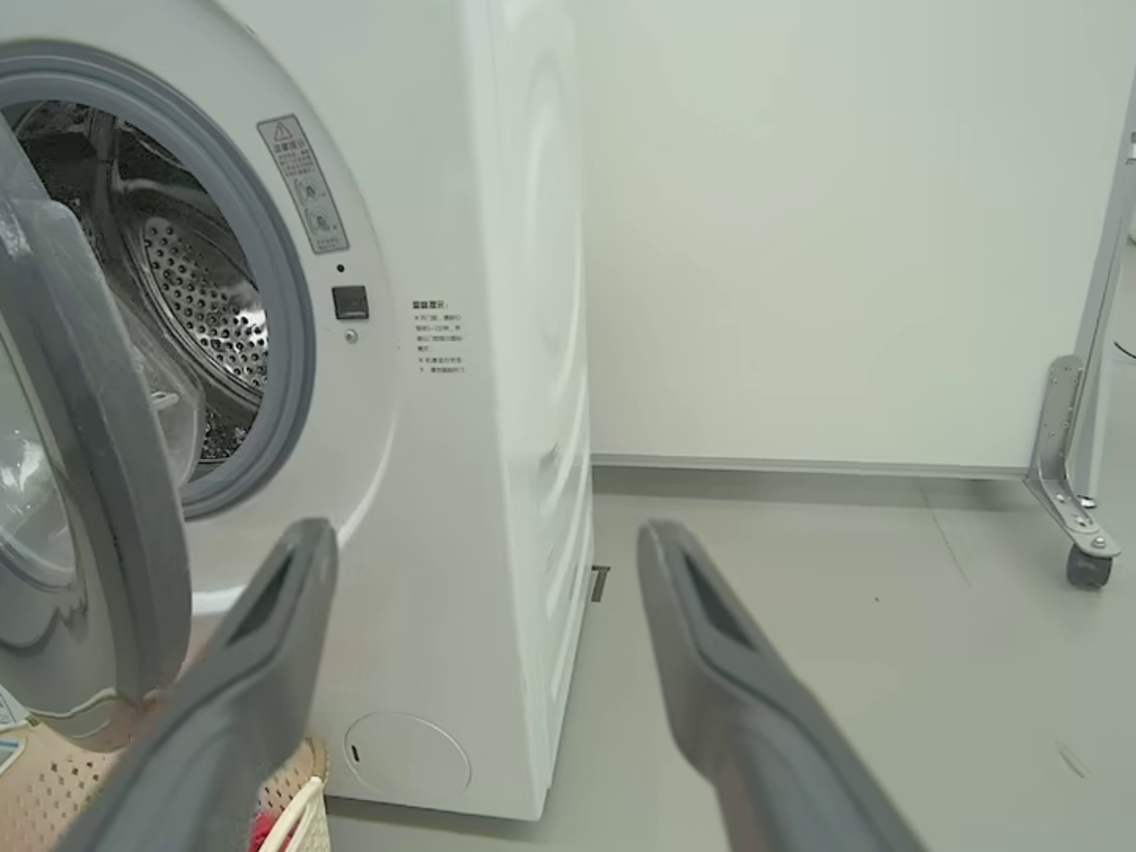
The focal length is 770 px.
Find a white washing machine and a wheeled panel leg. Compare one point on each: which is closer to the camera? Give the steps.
White washing machine: at (272, 82), depth ≈ 42.7 cm
Wheeled panel leg: at (1089, 565), depth ≈ 85.2 cm
Compare the depths: 42.7 < 85.2
Closer: white washing machine
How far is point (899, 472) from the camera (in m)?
1.020
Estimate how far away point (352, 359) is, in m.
0.497
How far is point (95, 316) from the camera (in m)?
0.289
